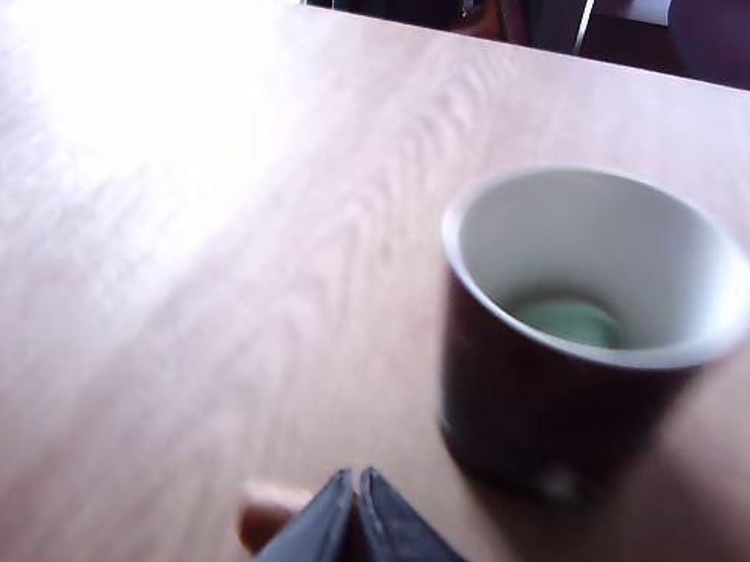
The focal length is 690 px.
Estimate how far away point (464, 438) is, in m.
0.222
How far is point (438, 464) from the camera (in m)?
0.235
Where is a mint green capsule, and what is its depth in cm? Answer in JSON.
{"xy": [570, 322], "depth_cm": 22.6}
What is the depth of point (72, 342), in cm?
26.6
